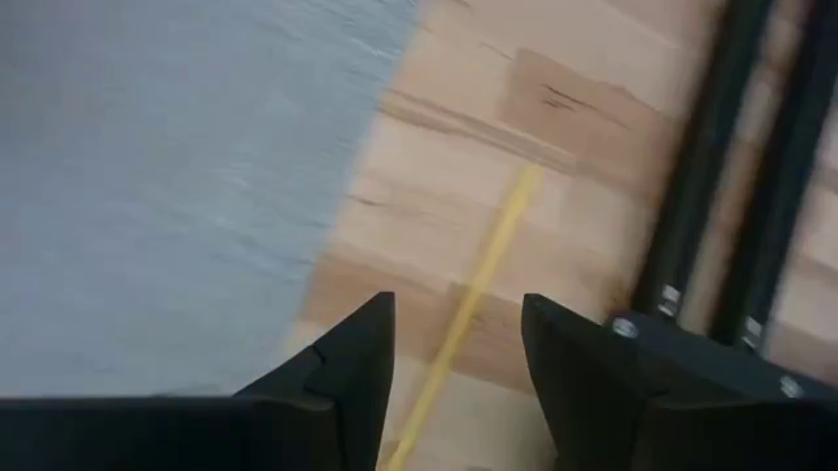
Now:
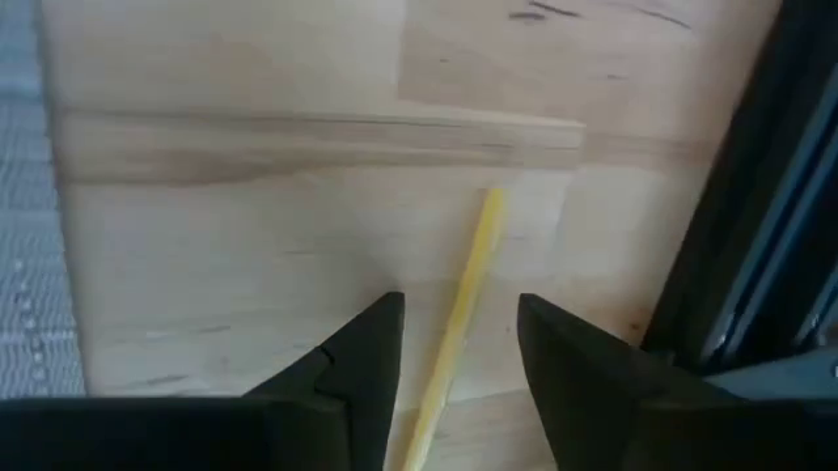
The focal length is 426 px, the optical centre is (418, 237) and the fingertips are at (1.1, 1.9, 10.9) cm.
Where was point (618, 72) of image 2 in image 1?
[597, 140]
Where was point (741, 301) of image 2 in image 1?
[678, 281]
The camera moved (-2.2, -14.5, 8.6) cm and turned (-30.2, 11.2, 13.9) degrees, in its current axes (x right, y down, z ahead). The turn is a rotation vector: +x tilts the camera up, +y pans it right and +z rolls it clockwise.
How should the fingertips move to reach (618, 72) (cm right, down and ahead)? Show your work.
Same point in image 1: (597, 140)
Lens distortion: small
Without the rotation = (597, 140) rotated by (30.2, -11.2, -13.9) degrees = (481, -188)
Parallax in y = -188 − 72 = -260 px
Pixels from centre = -188 − 237 = -425 px
Depth = (focal length × move down − pixels from centre × move ahead) ÷ parallax = (426 × (-14.5) − (-425) × 8.6) ÷ (-260) = (-6177 − (-3655)) ÷ (-260) = -2522 ÷ (-260) = 9.7 cm
Right of the camera = (x − centre x) × depth ÷ focal length = (618 − 418) × 9.7 ÷ 426 = 4.6 cm
Down from the camera = (y − centre y) × depth ÷ focal length = (72 − 237) × 9.7 ÷ 426 = -3.8 cm
From the fingertips = (right, down, depth) − fingertips = (4.6, -3.8, 9.7) − (1.1, 1.9, 10.9) = (3.5, -5.7, -1.2) cm
Between the fingers? no
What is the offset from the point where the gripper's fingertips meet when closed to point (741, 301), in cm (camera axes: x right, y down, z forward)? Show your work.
Same point in image 1: (678, 281)
Lens distortion: small
Without the rotation = (678, 281) rotated by (30.2, -11.2, -13.9) degrees = (573, -6)
Parallax in y = -6 − 301 = -307 px
Pixels from centre = -6 − 237 = -243 px
Depth = (focal length × move down − pixels from centre × move ahead) ÷ parallax = (426 × (-14.5) − (-243) × 8.6) ÷ (-307) = (-6177 − (-2089.8)) ÷ (-307) = -4087.2 ÷ (-307) = 13.3 cm
Right of the camera = (x − centre x) × depth ÷ focal length = (741 − 418) × 13.3 ÷ 426 = 10.1 cm
Down from the camera = (y − centre y) × depth ÷ focal length = (301 − 237) × 13.3 ÷ 426 = 2.0 cm
From the fingertips = (right, down, depth) − fingertips = (10.1, 2.0, 13.3) − (1.1, 1.9, 10.9) = (9.0, 0.1, 2.4) cm
Between the fingers? no
